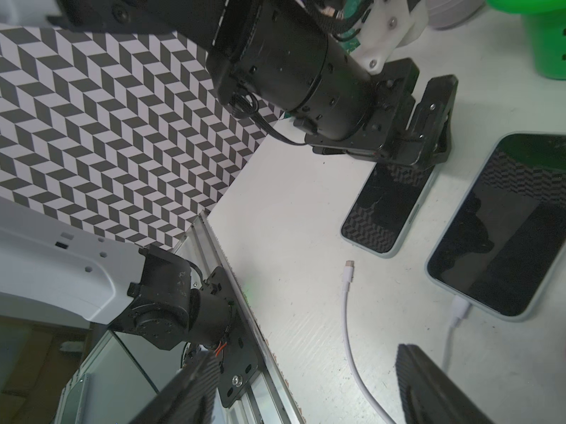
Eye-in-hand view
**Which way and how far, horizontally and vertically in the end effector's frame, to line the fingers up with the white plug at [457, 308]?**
In the gripper's frame, pointing the fingers straight at the white plug at [457, 308] calls for a shift of 136 millimeters right and 58 millimeters down.

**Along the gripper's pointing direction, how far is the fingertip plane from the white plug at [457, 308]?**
Only counting the approach direction, the white plug at [457, 308] is forward of the fingertip plane by 80 millimeters.

